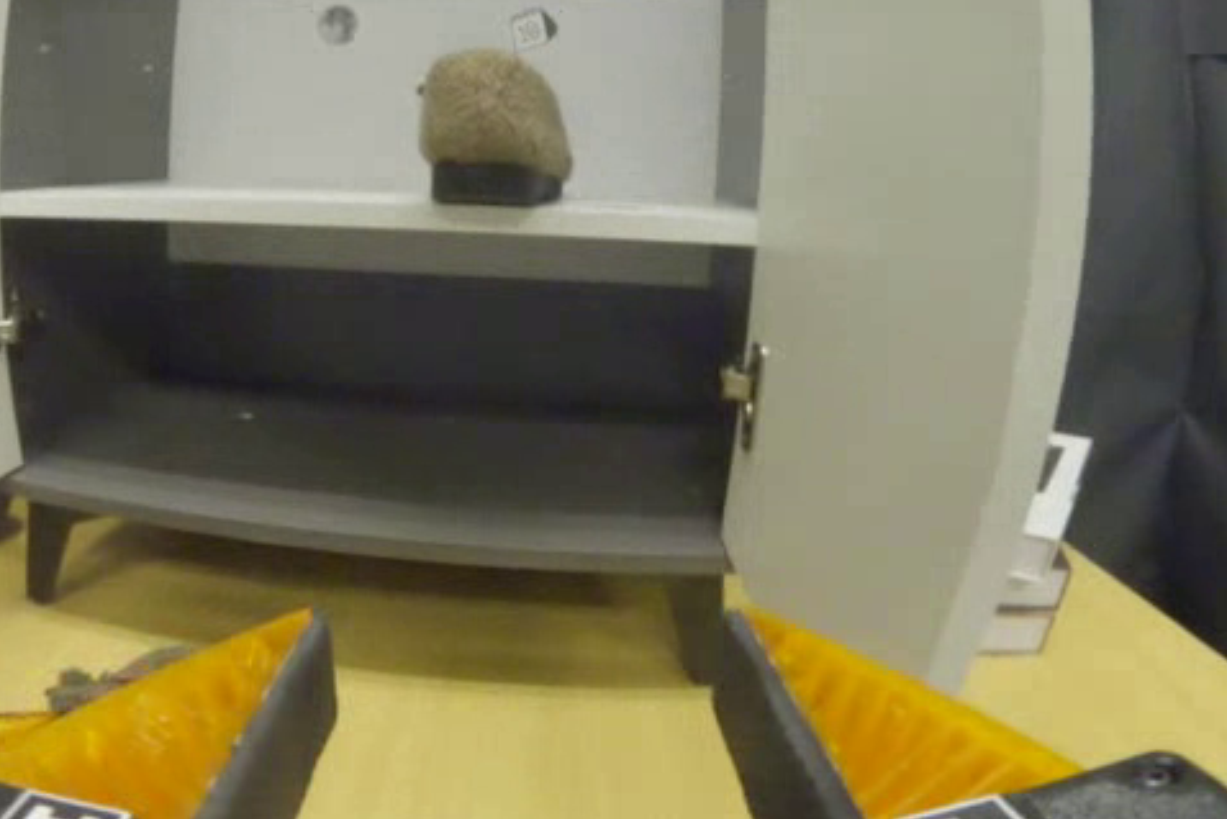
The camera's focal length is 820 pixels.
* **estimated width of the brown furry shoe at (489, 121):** 0.068 m.
